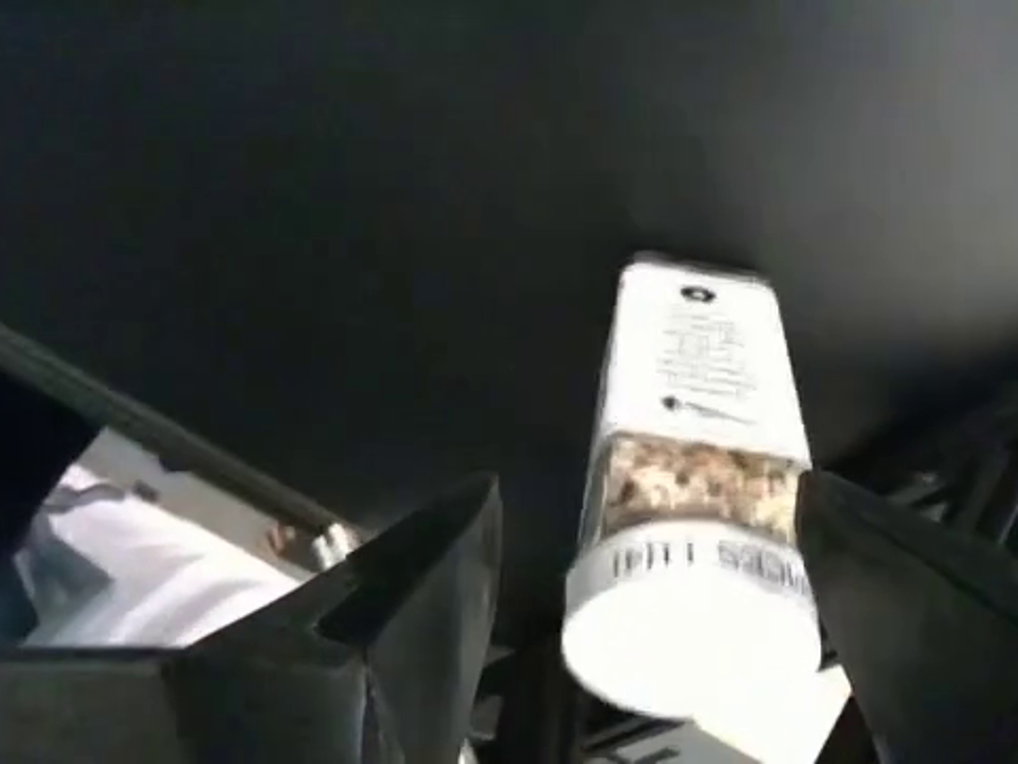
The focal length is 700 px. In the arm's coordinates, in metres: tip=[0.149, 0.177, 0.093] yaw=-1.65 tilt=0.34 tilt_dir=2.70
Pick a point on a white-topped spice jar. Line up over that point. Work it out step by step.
White-topped spice jar: at (683, 493)
Where the gripper would land: (677, 224)
Gap right in the picture ≈ 0.004 m
Gap up in the picture ≈ -0.016 m
Picture right, in the arm's axes = (cos(yaw), sin(yaw)) = (cos(-1.65), sin(-1.65)) = (-0.079, -0.997)
Picture up, in the arm's axes = (-sin(yaw), cos(yaw)) = (0.997, -0.079)
Move = gap right × picture right + gap up × picture up = 0.004 × (-0.079, -0.997) + (-0.016) × (0.997, -0.079) = (-0.016, -0.003) m
Target = tip + move = (0.149, 0.177) + (-0.016, -0.003) = (0.133, 0.174) m
Distance to move = √((-0.016)² + (-0.003)²) = 0.016 m
Lined up already (within 0.02 m)? 0.016 < 0.02, so yes
